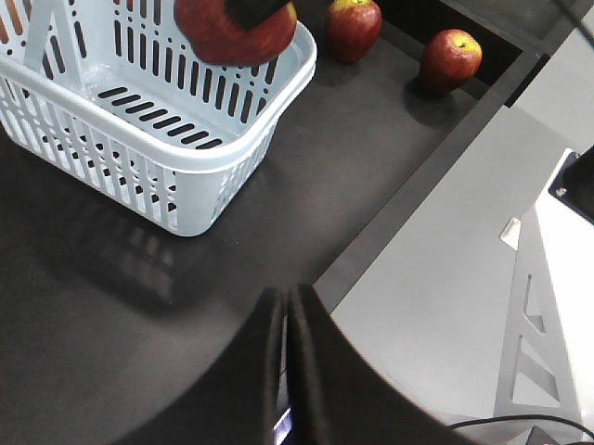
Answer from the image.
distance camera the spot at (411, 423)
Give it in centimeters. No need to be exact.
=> 6 cm
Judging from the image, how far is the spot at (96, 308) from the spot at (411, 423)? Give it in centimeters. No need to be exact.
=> 38 cm
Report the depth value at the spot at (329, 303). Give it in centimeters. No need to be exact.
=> 36 cm
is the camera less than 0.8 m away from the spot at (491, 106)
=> yes
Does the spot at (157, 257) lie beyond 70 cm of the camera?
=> no
